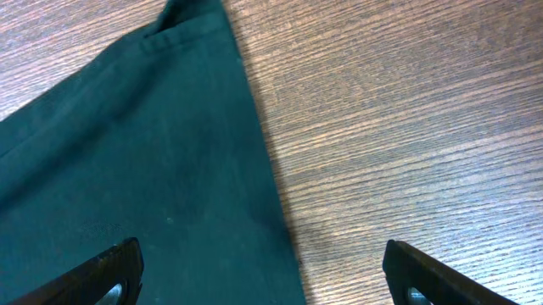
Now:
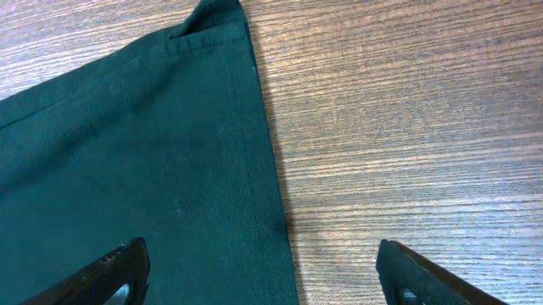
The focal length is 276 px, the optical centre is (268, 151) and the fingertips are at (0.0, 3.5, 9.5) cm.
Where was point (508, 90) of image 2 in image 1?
[436, 42]
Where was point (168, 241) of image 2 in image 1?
[163, 251]
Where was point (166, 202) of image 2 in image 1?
[155, 211]
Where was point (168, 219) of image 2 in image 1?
[160, 228]
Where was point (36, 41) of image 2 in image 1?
out of view
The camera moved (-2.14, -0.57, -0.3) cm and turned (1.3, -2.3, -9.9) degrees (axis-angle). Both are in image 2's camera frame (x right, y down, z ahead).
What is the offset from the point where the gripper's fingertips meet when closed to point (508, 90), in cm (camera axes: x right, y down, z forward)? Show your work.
Match in image 1: (436, 42)
Lens distortion: small
With the camera's turn undone = (436, 42) rotated by (-1.3, 2.3, 9.9) degrees = (466, 78)
Disparity in x = 466 - 508 = -42 px
Pixels from centre = 466 - 268 = 198 px
Depth = (focal length · move right - pixels from centre · move ahead) / disparity = (276 · (-2.14) - 198 · (-0.3)) / (-42) = (-590.64 - (-59.4)) / (-42) = -531.24 / (-42) = 12.6 cm
Right of the camera ≈ 11.1 cm
Down from the camera ≈ -2.9 cm
Offset = (right, down, depth) - fingertips = (11.1, -2.9, 12.6) - (0.0, 3.5, 9.5) = (11.1, -6.4, 3.1) cm
Would closing now pinch that exact spot? no
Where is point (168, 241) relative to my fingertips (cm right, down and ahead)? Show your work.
Match in image 1: (163, 251)
Lens distortion: small
With the camera's turn undone = (163, 251) rotated by (-1.3, 2.3, 9.9) degrees = (159, 238)
Disparity in x = 159 - 168 = -9 px, too small to triangulate
Depth ≈ 16.2 cm
Right of the camera = (x - centre x) · depth / focal length = (168 - 268) · 16.2 / 276 = -5.9 cm
Down from the camera = (y - centre y) · depth / focal length = (241 - 151) · 16.2 / 276 = 5.3 cm
Offset = (right, down, depth) - fingertips = (-5.9, 5.3, 16.2) - (0.0, 3.5, 9.5) = (-5.9, 1.8, 6.7) cm
Would closing now pinch that exact spot? no
